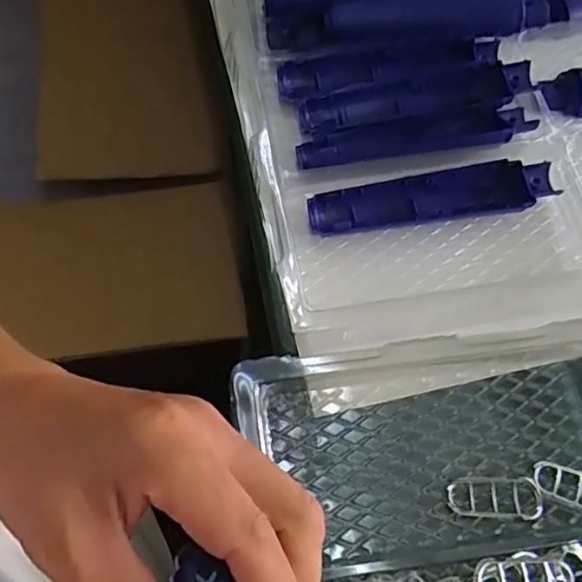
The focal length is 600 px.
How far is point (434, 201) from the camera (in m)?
0.41
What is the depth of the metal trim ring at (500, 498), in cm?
34.2
